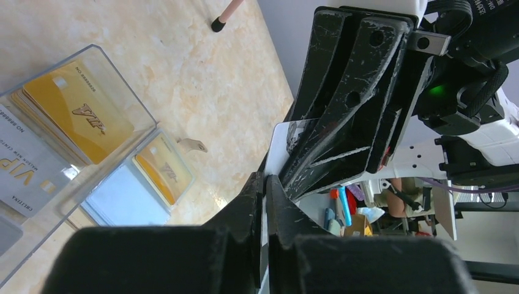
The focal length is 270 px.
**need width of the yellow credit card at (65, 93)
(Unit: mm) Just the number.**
54

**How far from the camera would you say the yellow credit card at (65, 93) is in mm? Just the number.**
232

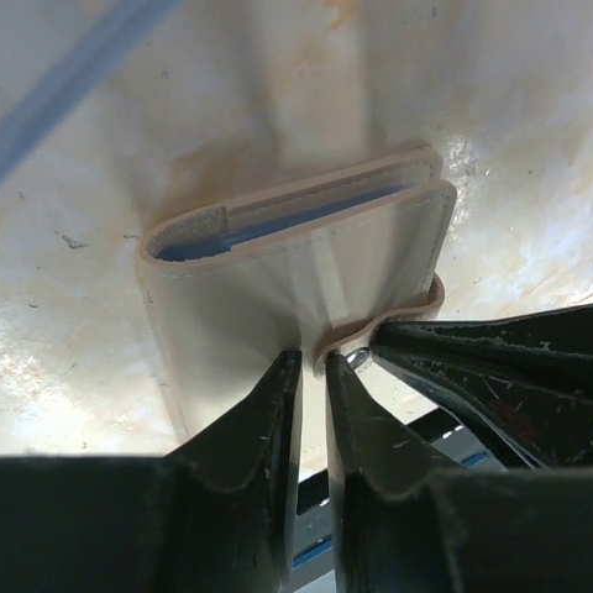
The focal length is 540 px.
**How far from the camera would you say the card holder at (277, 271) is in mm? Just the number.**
120

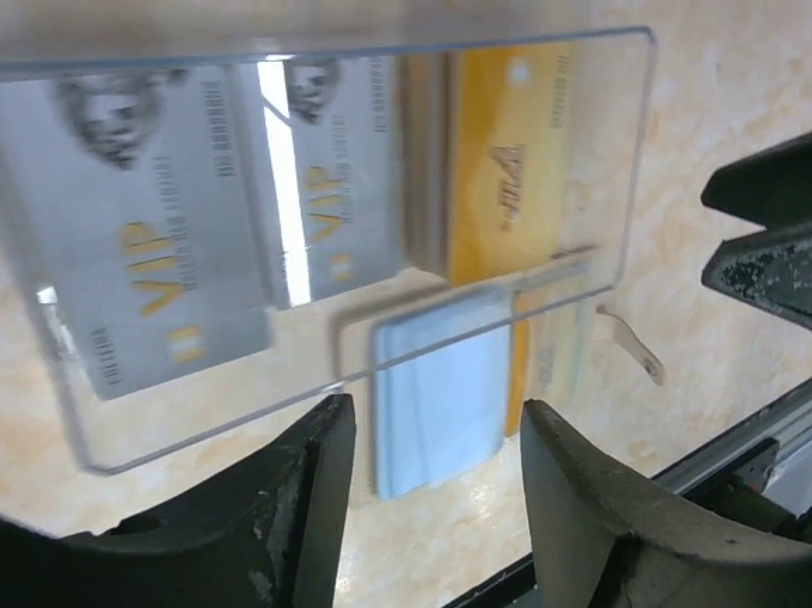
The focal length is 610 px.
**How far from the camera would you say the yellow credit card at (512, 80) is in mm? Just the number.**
208

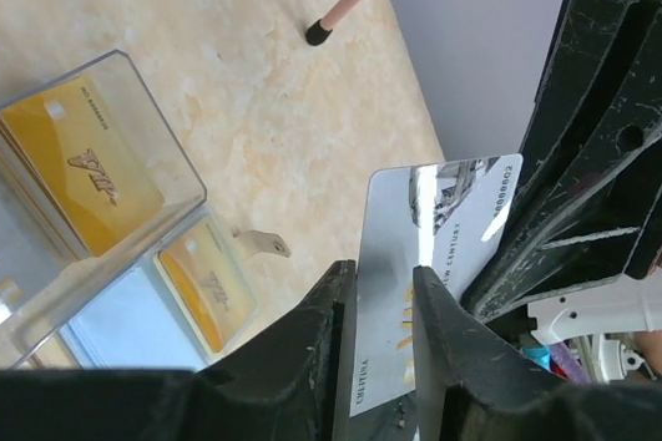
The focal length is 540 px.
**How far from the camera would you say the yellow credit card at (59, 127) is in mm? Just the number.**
274

